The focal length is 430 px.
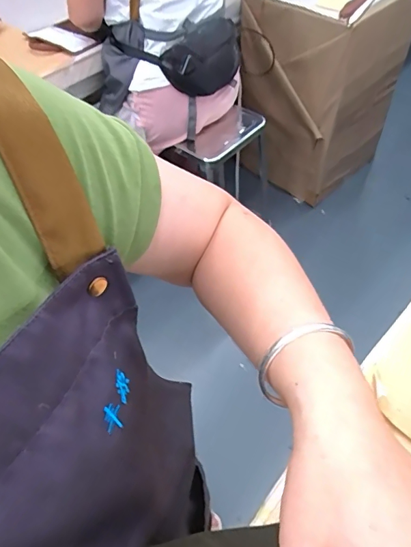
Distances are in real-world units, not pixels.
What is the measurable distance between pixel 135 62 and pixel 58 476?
1.116 metres

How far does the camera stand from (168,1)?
100.2 centimetres

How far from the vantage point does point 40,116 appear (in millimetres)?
214

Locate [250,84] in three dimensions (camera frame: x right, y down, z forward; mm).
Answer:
(168, -708, 1625)

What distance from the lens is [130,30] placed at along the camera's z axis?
3.467 feet

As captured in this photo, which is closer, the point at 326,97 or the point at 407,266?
the point at 326,97

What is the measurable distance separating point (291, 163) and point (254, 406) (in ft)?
3.276

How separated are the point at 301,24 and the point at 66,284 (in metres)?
1.389

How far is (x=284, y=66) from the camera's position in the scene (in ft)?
4.887

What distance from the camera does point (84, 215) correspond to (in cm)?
23.1

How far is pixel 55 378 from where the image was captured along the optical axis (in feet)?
0.694

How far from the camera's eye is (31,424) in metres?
0.199

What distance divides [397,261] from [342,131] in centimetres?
57.2

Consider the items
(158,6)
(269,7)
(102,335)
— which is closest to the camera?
(102,335)

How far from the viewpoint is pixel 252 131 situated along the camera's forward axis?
1348mm

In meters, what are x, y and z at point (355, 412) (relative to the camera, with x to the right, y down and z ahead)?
(0.070, 0.066, 0.203)

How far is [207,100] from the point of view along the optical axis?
3.972 feet

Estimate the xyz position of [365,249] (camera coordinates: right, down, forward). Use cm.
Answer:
(67.2, -9.9, 181.9)

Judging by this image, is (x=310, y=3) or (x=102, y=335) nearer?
(x=102, y=335)

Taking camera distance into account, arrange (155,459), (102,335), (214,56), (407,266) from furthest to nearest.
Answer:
(407,266) > (214,56) > (155,459) > (102,335)

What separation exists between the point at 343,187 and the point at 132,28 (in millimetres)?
1196

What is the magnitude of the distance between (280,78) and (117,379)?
1.463m
